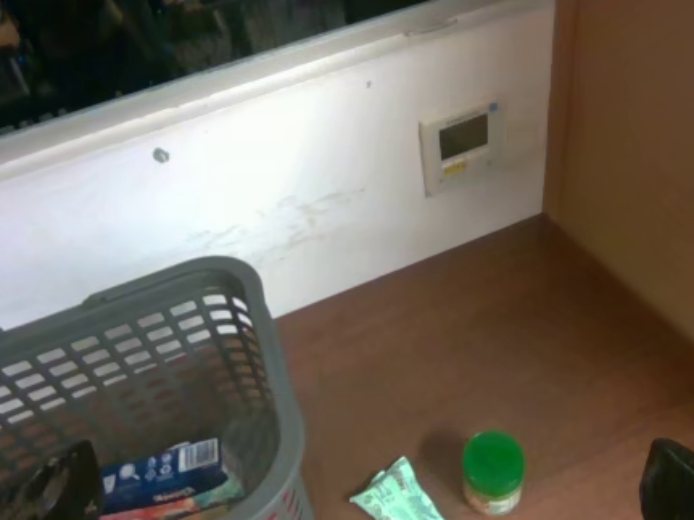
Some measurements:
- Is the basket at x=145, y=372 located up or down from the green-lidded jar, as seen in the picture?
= up
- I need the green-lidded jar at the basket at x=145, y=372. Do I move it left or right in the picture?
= left
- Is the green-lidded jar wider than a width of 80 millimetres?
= no
